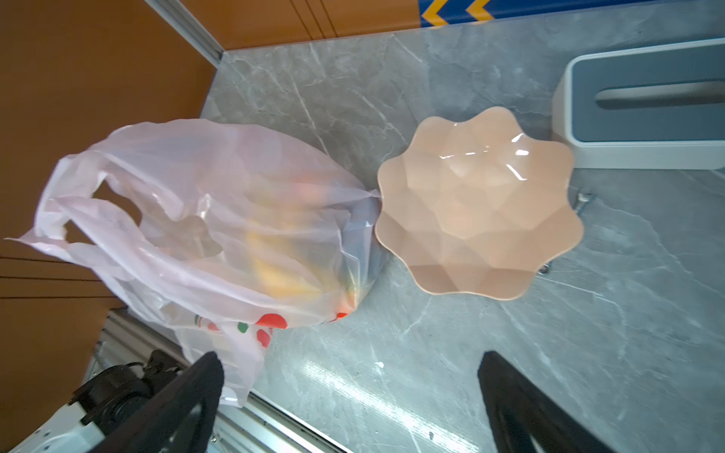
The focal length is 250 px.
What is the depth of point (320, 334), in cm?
43.3
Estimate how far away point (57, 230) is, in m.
0.171
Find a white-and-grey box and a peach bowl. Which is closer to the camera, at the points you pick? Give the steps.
White-and-grey box: at (642, 106), depth ≈ 30.0 cm
Peach bowl: at (478, 204), depth ≈ 38.7 cm
Comparison: 30.0 < 38.7
Closer: white-and-grey box
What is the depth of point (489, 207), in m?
0.381
